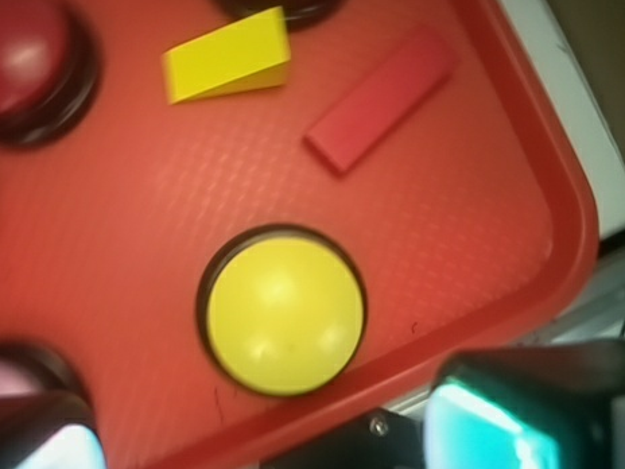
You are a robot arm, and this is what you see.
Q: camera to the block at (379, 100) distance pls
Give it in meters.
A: About 0.25 m
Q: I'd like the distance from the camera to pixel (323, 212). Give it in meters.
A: About 0.25 m
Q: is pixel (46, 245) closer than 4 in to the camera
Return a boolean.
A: False
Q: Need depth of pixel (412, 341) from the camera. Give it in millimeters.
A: About 245 mm
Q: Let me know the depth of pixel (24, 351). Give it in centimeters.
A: About 21 cm
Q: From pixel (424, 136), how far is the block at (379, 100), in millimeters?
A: About 35 mm
